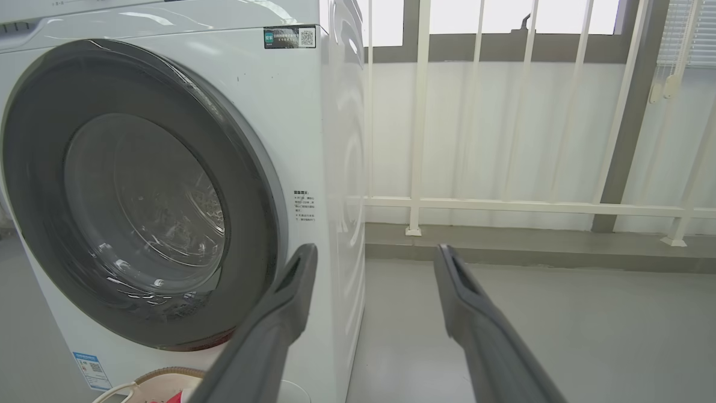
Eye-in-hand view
Q: which is nearer, the point at (496,70) or the point at (617,331)
Format: JSON
A: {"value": "point at (617,331)"}
Q: Based on this photo, what's the distance between the pale ribbed panel at (511,126) and the dark upright post at (627,126) in centimetres? Format: JSON
A: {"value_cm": 44.6}
Q: What distance is the dark upright post at (627,126) from the camera at in centimetres? Format: JSON
A: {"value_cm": 110.8}
